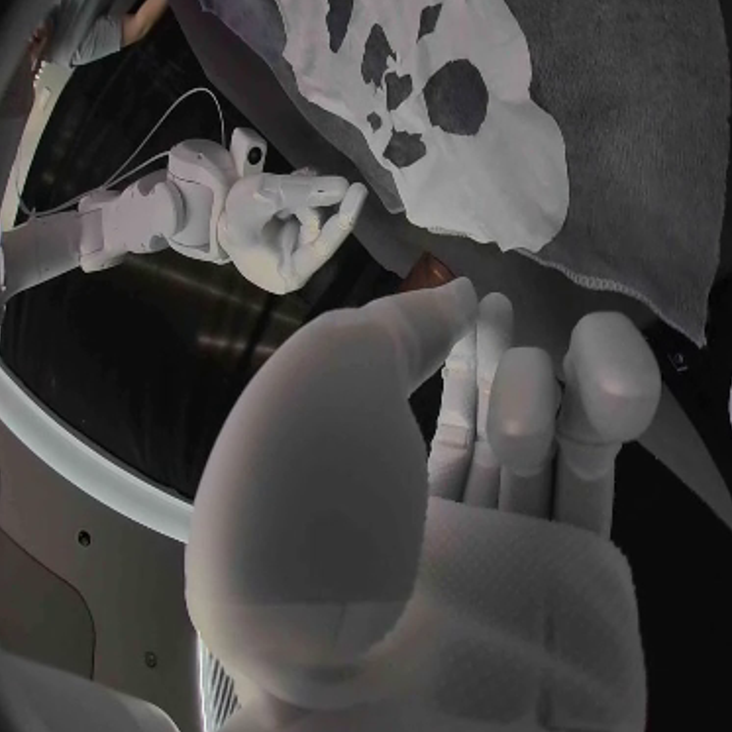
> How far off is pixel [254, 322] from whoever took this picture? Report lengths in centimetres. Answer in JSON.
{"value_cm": 121.5}
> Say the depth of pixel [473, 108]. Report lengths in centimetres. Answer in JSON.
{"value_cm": 10.0}
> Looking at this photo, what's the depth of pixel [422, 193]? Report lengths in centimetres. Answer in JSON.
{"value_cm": 20.2}
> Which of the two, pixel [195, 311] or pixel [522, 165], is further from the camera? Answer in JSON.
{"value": "pixel [195, 311]"}
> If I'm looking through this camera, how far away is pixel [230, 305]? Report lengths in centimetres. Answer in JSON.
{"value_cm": 112.2}
